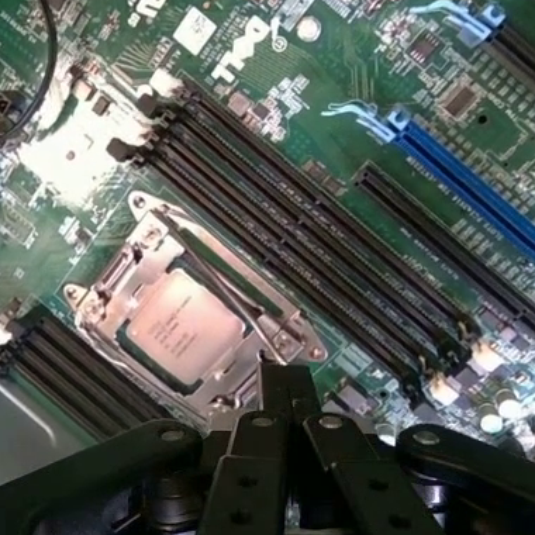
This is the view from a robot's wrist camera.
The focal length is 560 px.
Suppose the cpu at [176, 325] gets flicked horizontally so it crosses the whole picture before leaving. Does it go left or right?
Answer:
right
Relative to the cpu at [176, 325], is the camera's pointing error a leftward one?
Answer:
no
